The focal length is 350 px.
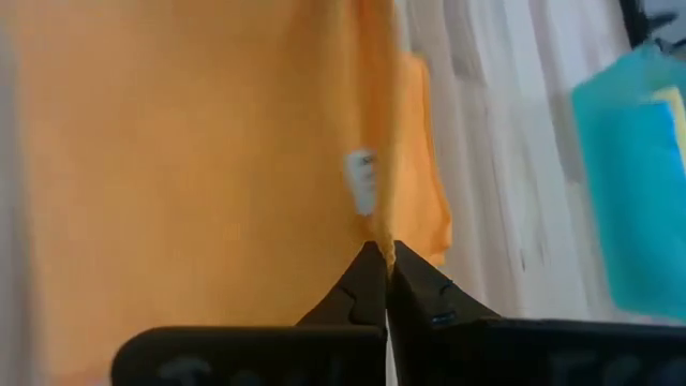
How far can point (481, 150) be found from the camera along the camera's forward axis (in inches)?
11.59

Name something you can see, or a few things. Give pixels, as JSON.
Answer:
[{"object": "white label", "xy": [360, 179]}]

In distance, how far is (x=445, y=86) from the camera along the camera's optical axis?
28.9cm

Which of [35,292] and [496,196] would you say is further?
[496,196]

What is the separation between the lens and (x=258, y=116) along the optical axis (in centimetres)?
20.5

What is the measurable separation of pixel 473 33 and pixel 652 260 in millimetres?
274

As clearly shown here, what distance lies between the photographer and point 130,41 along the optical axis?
18.0cm

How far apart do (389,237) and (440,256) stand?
0.15 meters

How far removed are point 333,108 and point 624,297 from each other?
0.34 m

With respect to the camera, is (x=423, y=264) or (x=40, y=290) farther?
(x=40, y=290)

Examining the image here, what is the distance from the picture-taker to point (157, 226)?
0.17 metres

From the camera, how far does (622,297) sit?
0.34 meters

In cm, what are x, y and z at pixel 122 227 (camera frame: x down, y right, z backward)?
(1.6, -10.4, -16.2)

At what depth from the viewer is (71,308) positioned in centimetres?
14.7

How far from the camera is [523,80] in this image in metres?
0.35

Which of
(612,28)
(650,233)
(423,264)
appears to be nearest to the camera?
(423,264)

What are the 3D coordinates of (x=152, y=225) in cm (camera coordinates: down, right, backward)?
(1.5, -9.3, -16.9)

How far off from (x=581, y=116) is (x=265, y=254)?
0.38 m
